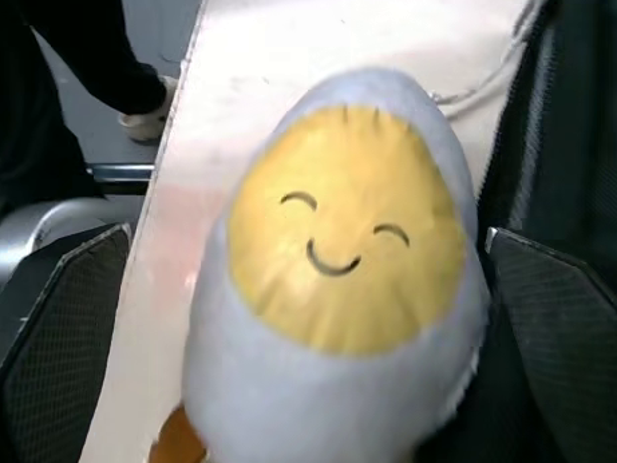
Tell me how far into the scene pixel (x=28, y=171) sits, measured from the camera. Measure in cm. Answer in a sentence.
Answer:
The z-distance from the camera to pixel (x=28, y=171) is 75.7 cm.
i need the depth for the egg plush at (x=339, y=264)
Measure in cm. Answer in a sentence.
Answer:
The camera sees the egg plush at (x=339, y=264) at a depth of 9.9 cm.
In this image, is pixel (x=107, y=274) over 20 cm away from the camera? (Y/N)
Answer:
N
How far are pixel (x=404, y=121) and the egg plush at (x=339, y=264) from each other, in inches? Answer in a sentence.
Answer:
The direct distance between pixel (x=404, y=121) and the egg plush at (x=339, y=264) works out to 1.5 in.
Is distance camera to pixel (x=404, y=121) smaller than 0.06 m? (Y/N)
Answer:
N
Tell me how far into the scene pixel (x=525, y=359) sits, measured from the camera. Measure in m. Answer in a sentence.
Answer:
Pixel (x=525, y=359) is at a depth of 0.093 m.
